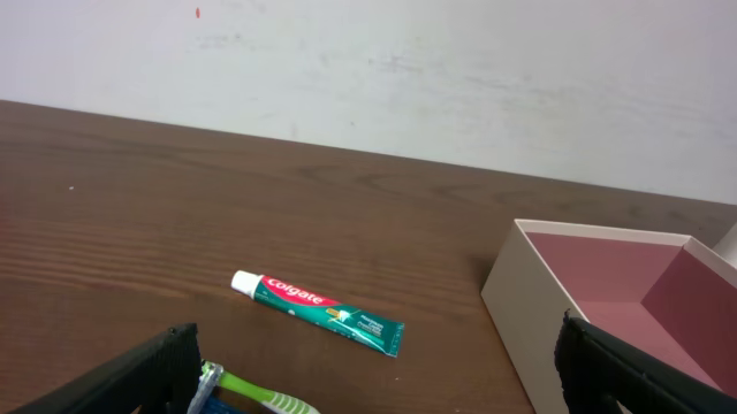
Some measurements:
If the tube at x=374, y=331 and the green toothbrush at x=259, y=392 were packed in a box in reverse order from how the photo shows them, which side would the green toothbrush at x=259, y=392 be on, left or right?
Right
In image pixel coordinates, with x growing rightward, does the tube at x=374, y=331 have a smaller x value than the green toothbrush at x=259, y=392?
No
